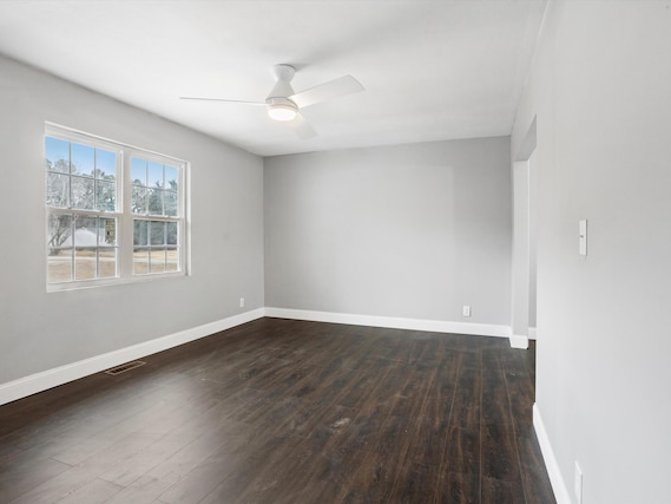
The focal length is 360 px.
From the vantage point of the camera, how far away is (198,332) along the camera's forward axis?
461cm

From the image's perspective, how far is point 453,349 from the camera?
4157mm

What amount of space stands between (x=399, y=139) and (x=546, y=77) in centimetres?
285

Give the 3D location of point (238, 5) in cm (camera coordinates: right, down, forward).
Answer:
(-57, -144, 210)

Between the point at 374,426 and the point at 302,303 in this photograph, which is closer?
the point at 374,426

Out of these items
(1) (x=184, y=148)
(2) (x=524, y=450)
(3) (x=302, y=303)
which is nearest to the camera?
(2) (x=524, y=450)

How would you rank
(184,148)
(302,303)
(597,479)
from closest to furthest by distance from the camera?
1. (597,479)
2. (184,148)
3. (302,303)

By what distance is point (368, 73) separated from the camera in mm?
2980

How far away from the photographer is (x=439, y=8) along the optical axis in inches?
84.5

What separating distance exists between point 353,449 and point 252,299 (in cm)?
381

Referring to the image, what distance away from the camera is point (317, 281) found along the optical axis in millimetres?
5622

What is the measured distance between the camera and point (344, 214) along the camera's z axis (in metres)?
5.44

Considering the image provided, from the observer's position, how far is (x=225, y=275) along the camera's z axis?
5.11m

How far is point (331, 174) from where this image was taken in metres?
5.50

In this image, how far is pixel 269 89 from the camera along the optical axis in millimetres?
3249

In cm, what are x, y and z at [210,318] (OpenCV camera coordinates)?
(-168, 88, 482)

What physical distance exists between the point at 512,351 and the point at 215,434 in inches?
130

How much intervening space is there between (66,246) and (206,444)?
7.44 feet

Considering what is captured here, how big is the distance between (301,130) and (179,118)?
1.69m

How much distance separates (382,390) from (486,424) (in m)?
0.86

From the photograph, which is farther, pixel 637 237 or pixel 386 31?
pixel 386 31

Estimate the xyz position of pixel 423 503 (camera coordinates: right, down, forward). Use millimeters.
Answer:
(420, 1198, 1733)

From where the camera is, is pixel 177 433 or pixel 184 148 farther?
pixel 184 148
